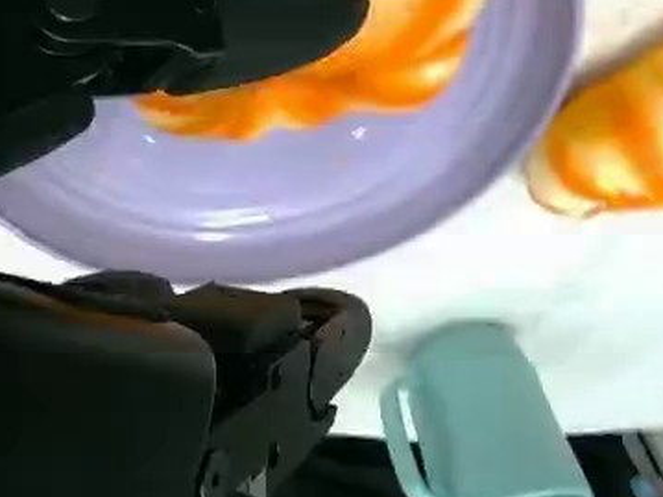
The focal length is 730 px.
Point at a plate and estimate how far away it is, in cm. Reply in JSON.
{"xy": [488, 128], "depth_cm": 25.5}
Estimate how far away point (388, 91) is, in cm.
20.7
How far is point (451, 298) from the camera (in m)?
0.375
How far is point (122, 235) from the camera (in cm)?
27.2
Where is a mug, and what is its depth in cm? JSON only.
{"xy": [479, 442], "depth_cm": 35.9}
